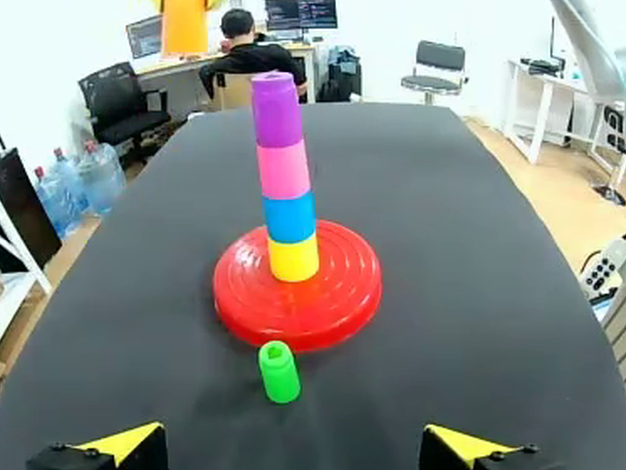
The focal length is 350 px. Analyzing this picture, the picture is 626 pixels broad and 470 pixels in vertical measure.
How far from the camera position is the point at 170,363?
29.5 cm

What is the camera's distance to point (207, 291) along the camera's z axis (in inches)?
14.52

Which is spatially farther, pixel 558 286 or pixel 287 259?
pixel 558 286

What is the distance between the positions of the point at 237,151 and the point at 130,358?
1.549ft

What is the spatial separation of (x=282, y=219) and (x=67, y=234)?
2.261 metres

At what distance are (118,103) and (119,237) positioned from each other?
2.478 metres

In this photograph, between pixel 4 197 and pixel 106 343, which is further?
pixel 4 197

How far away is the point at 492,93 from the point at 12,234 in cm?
381.9

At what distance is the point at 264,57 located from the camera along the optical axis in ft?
5.930

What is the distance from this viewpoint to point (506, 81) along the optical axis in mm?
2801

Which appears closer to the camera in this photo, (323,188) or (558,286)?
(558,286)

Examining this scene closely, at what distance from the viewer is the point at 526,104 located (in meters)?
2.758

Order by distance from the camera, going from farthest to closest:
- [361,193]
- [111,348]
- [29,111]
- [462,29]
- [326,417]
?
[462,29] → [29,111] → [361,193] → [111,348] → [326,417]

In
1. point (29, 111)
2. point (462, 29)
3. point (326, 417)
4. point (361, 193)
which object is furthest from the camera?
point (462, 29)

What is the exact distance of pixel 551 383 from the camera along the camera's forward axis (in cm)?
25.3

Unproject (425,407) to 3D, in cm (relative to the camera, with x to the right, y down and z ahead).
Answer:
(9.3, 13.5, 25.1)

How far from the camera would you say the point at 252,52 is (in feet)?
5.858

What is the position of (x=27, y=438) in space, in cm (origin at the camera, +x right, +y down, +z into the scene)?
(-28.1, 18.4, 21.7)

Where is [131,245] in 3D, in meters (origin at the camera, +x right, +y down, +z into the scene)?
(-0.251, 0.007, 0.448)

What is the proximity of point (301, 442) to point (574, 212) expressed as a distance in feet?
7.987

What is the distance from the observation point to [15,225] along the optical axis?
143.3 cm

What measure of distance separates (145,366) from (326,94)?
10.644 ft

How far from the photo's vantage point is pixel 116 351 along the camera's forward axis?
306mm
